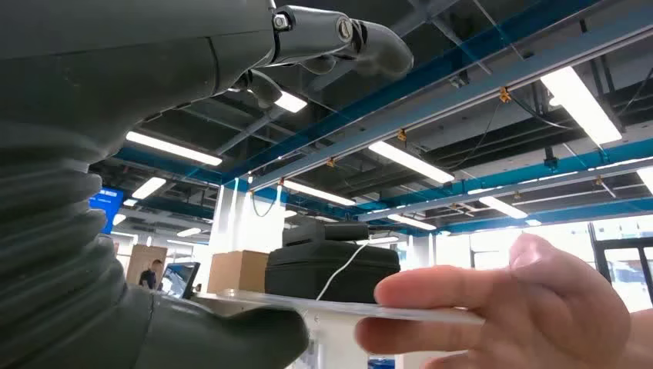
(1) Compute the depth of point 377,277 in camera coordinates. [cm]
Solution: Close to 61.7 centimetres.
